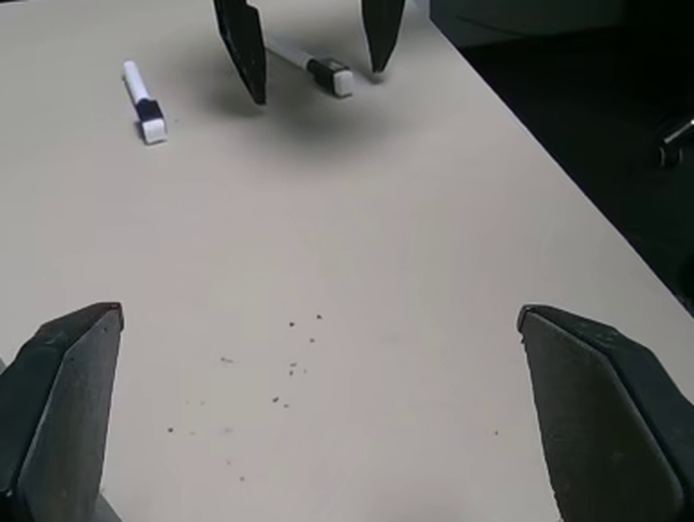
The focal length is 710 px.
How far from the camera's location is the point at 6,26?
1.867 feet

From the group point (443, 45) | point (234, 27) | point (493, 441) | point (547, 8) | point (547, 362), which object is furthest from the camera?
point (547, 8)

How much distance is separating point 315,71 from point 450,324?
22.0 centimetres

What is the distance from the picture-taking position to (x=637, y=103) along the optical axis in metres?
2.13

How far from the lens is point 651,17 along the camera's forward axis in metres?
2.44

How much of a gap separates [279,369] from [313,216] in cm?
9.0

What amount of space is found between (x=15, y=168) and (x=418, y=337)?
0.24 meters

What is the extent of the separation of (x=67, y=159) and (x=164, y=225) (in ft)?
0.32

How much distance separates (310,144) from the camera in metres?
0.35

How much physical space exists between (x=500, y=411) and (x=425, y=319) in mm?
45

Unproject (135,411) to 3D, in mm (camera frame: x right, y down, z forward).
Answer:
(-66, 47, 212)

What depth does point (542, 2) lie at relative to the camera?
2449 millimetres

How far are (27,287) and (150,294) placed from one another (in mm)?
53

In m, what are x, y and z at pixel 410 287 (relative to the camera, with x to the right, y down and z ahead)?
(0.022, 0.009, 0.255)

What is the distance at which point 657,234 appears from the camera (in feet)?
5.26

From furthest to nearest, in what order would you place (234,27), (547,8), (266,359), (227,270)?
(547,8), (234,27), (227,270), (266,359)

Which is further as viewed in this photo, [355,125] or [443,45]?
[443,45]

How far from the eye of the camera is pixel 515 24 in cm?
247.2

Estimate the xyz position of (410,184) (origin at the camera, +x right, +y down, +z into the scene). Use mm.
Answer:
(27, -33, 313)

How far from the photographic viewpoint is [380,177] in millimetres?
319

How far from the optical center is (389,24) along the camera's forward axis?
378 mm

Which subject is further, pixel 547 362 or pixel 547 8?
pixel 547 8
